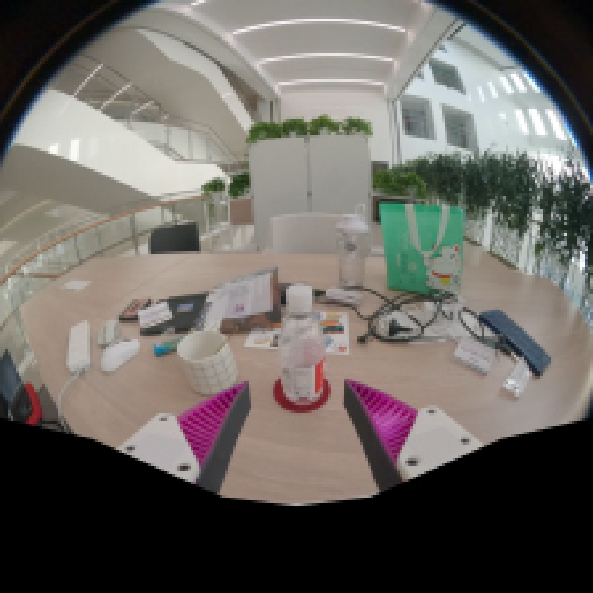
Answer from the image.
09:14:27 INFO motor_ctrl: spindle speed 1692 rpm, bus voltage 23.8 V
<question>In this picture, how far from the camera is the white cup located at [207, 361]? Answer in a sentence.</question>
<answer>I'd say 0.292 meters.</answer>
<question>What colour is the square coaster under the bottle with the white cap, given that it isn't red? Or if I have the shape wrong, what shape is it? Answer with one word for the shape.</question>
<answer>Round</answer>
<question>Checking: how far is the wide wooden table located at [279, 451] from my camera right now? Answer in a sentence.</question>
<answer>The camera is 0.240 meters from the wide wooden table located at [279, 451].</answer>
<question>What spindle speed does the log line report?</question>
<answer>1692 rpm</answer>
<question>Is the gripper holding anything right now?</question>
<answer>No, its jaws are open and empty.</answer>
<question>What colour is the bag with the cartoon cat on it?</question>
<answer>The bag is green with pale handles.</answer>
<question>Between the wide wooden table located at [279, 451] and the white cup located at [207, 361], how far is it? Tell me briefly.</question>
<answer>Looks like 0.154 meters.</answer>
